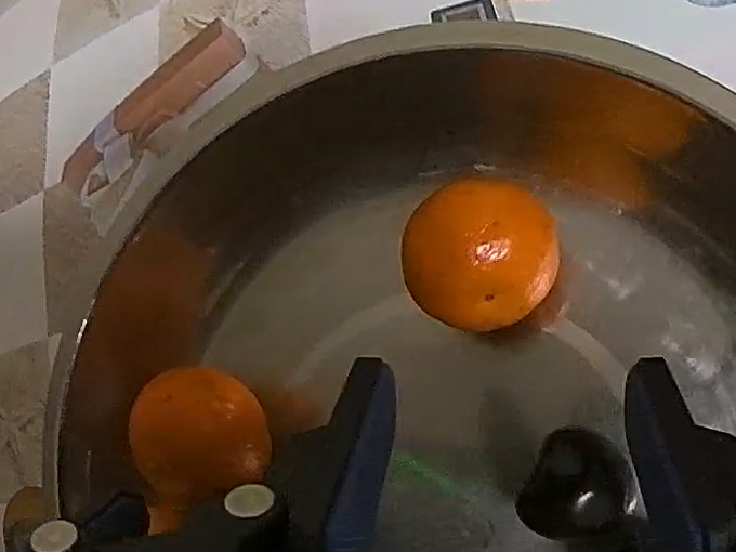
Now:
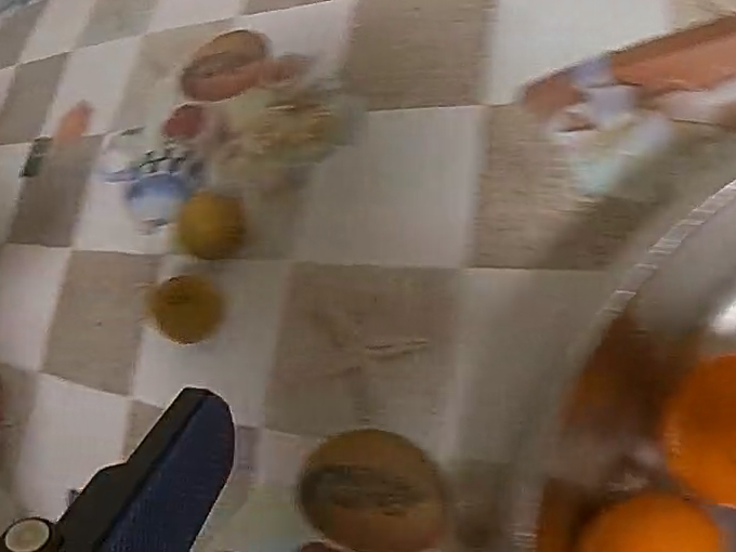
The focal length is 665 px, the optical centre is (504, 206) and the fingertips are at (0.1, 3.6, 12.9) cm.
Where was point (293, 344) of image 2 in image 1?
out of view
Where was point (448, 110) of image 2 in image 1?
[25, 204]
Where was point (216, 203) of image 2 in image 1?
out of view
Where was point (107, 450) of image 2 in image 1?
out of view
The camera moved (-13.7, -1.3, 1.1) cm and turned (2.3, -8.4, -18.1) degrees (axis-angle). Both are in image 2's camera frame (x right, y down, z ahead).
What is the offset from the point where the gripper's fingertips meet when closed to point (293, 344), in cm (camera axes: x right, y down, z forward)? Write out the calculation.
Match in image 1: out of view, so can't triangulate
Depth by eye ≈ 21.9 cm
Right of the camera ≈ -7.3 cm
Down from the camera ≈ 4.8 cm
From the fingertips = (right, down, depth) - fingertips = (-7.3, 4.8, 21.9) - (0.1, 3.6, 12.9) = (-7.4, 1.2, 9.0) cm
Is that point where the fingertips would close? no
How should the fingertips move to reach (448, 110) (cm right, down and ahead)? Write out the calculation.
Match in image 1: (25, 204)
Lens distortion: too large to triangulate
Depth by eye ≈ 24.2 cm
Right of the camera = (x - centre x) * depth / focal length = (448 - 504) * 24.2 / 665 = -2.0 cm
Down from the camera = (y - centre y) * depth / focal length = (110 - 206) * 24.2 / 665 = -3.5 cm
From the fingertips = (right, down, depth) - fingertips = (-2.0, -3.5, 24.2) - (0.1, 3.6, 12.9) = (-2.1, -7.1, 11.3) cm
Is that point where the fingertips would close? no
